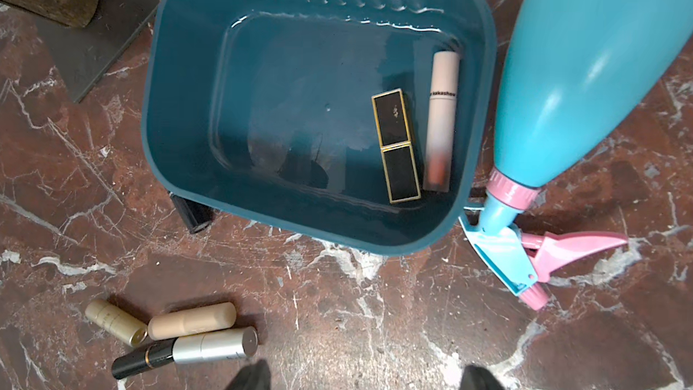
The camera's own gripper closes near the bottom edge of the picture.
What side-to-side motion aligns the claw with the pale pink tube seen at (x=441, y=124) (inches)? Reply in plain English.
The lateral move that lines the hand up with the pale pink tube seen at (x=441, y=124) is 2.1 inches right.

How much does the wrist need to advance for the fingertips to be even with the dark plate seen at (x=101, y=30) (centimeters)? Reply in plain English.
The approach depth from the fingertips to the dark plate seen at (x=101, y=30) is about 33.6 centimeters.

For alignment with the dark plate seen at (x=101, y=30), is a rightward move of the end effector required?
no

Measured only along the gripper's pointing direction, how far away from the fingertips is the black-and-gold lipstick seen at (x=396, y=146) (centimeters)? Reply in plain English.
The remaining forward travel before the fingers are even with the black-and-gold lipstick seen at (x=396, y=146) is 18.1 centimeters.

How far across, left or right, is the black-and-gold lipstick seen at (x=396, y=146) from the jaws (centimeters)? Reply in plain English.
The horizontal offset in the image from the tool tip to the black-and-gold lipstick seen at (x=396, y=146) is 2.3 centimeters right.

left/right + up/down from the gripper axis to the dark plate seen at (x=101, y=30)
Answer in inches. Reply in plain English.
The sideways and vertical offset from the gripper's axis to the dark plate seen at (x=101, y=30) is 10.6 inches left and 1.4 inches up.

